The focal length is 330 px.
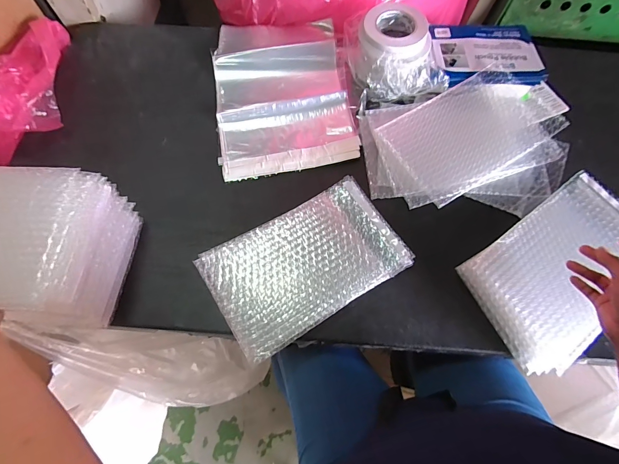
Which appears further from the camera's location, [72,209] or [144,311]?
[144,311]

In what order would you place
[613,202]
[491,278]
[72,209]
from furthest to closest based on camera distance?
1. [613,202]
2. [491,278]
3. [72,209]

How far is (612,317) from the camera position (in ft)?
1.297

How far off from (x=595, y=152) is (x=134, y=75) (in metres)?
1.021

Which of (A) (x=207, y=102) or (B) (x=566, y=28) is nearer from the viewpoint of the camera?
(A) (x=207, y=102)

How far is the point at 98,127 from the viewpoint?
0.660 metres

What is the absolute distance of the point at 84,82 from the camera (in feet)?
2.328

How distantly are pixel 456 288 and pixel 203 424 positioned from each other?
97.8 centimetres

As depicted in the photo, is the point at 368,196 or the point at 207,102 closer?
the point at 368,196

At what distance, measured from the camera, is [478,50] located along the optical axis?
2.269 ft

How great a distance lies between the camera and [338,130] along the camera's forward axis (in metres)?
0.668

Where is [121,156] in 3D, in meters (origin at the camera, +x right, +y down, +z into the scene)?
(-0.361, -0.146, 0.637)

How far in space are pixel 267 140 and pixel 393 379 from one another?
81.8cm

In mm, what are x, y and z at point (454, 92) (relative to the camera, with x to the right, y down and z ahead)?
(283, -272, 650)

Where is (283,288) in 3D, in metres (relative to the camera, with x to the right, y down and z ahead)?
(-0.041, 0.090, 0.526)

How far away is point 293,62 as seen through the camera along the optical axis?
28.75 inches

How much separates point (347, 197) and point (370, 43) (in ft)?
1.012

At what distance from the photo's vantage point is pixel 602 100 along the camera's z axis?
0.737 meters

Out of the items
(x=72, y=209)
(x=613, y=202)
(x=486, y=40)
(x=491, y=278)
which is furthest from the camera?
(x=486, y=40)

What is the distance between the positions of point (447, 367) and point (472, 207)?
0.930 ft

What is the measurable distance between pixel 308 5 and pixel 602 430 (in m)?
1.052

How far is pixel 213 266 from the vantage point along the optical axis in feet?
1.732

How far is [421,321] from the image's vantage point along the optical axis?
1.742 feet
